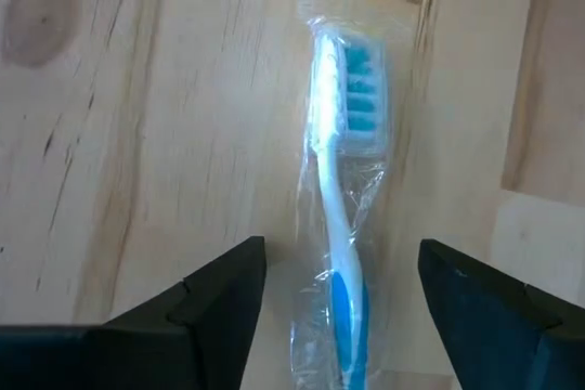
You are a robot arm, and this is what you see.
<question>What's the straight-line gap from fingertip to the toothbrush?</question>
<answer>0.049 meters</answer>
